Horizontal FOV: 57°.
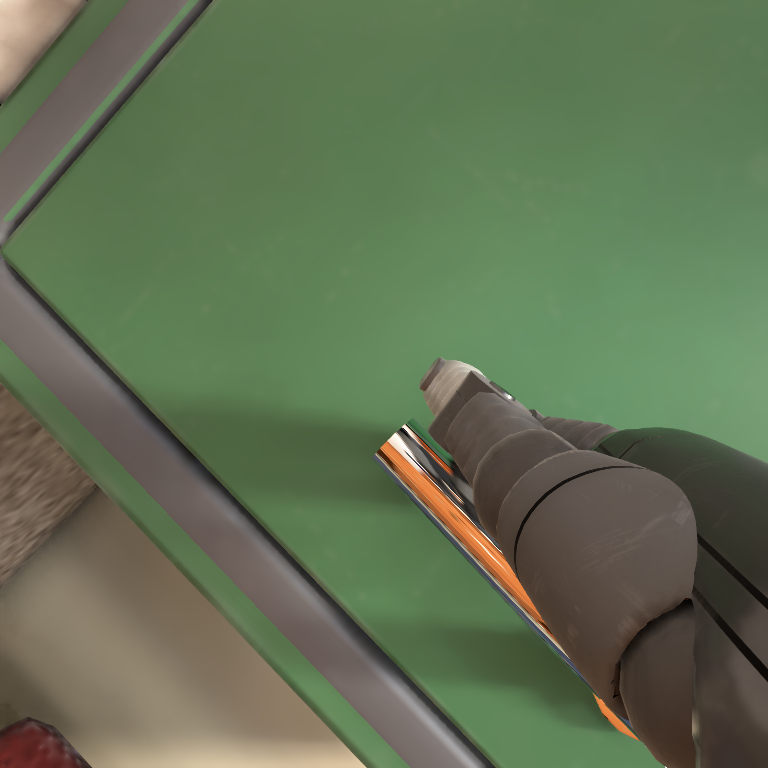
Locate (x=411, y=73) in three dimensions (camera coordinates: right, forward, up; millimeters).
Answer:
(8, 215, 94)

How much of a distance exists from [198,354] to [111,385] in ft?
0.106

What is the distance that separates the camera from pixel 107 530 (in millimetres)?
686

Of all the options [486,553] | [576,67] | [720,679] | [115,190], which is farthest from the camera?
[115,190]

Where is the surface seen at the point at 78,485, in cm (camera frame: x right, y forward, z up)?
(-27.5, 63.7, -9.1)

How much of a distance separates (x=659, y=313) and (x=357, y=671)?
0.144 metres

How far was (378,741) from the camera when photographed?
0.736 ft

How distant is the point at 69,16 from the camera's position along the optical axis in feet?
0.751

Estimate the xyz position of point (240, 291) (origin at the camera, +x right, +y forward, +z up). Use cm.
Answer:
(-4.6, 22.5, 2.9)

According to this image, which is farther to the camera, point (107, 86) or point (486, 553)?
point (107, 86)

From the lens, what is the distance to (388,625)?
0.223 meters

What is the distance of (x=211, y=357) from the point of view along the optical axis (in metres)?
0.227

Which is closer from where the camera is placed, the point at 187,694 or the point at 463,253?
the point at 463,253

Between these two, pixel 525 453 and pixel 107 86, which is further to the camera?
pixel 107 86

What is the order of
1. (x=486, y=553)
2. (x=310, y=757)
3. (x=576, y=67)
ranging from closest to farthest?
(x=486, y=553), (x=576, y=67), (x=310, y=757)

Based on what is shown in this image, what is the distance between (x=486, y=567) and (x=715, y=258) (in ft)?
0.373

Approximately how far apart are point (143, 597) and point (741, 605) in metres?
0.700

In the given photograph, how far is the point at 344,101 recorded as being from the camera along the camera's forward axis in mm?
218

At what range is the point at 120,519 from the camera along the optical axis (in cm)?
68.4

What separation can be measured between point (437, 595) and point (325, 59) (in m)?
0.169

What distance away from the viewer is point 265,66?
0.221 metres

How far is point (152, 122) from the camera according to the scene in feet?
0.743

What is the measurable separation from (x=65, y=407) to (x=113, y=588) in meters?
0.518
